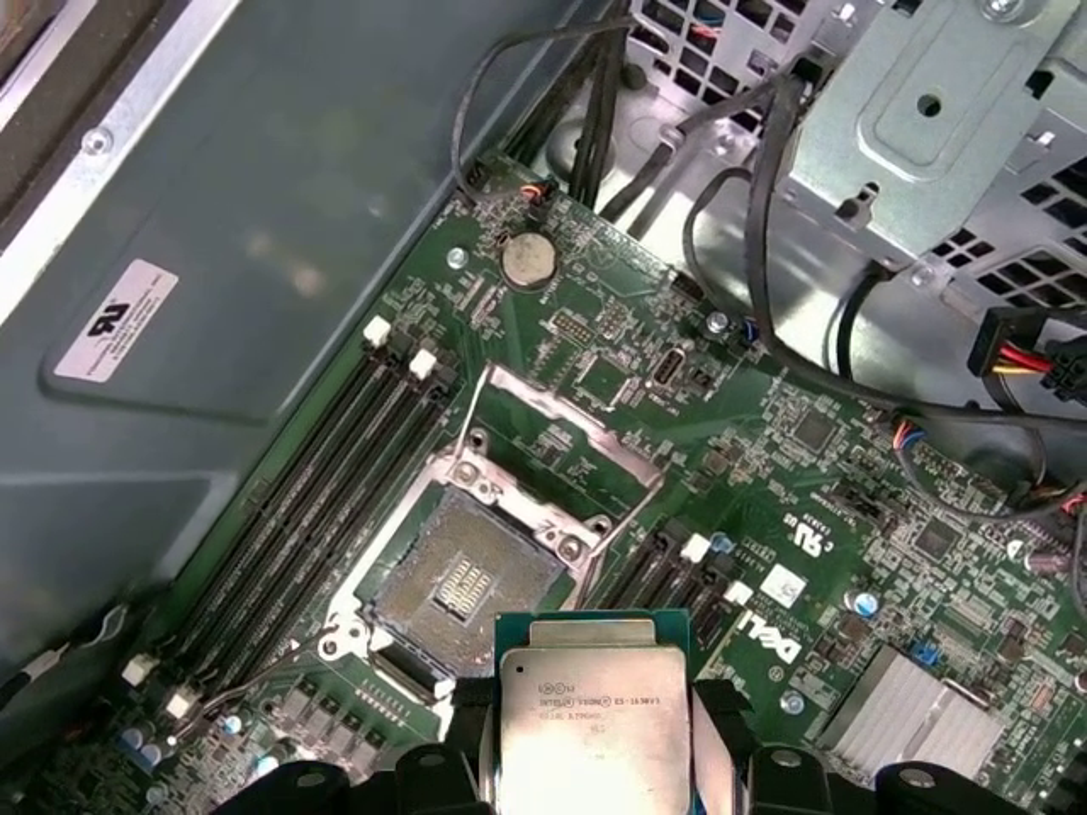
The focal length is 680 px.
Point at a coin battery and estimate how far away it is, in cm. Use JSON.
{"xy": [530, 258], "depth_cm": 25.0}
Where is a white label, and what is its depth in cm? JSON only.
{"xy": [118, 321], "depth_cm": 14.6}
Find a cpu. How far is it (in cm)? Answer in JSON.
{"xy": [593, 715], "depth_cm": 15.0}
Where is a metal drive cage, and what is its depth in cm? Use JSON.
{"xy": [951, 119], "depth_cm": 16.7}
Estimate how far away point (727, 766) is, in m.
0.12
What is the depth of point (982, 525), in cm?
24.3
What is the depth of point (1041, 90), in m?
0.17
